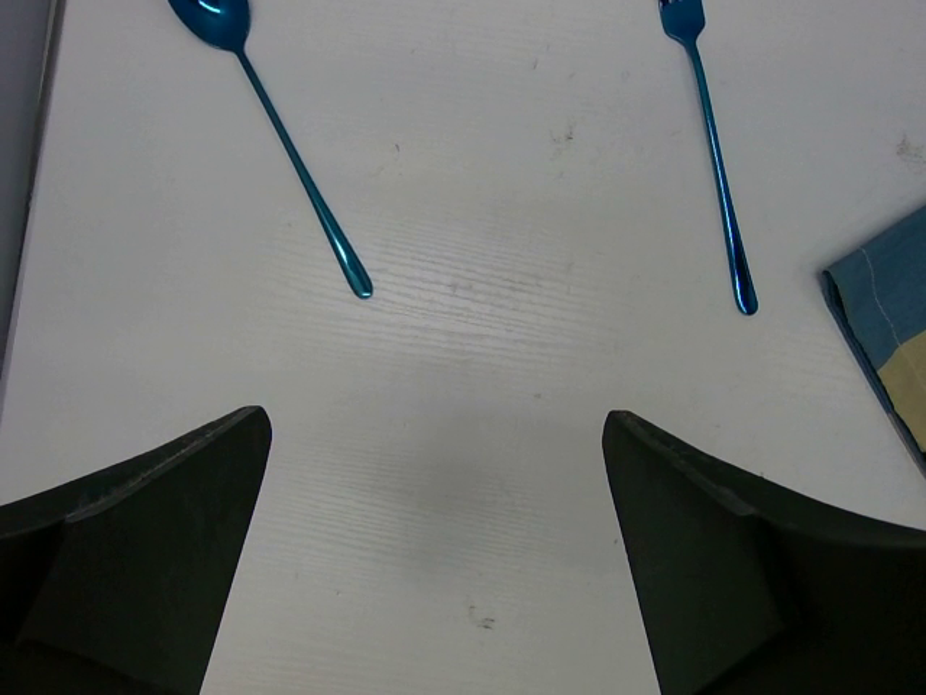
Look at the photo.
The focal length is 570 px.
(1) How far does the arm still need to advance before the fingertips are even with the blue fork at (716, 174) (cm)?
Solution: 19.5
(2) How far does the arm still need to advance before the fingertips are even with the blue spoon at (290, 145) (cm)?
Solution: 20.5
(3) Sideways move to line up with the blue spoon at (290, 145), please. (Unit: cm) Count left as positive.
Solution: 8.8
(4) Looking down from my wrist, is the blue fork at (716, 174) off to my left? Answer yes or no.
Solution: no
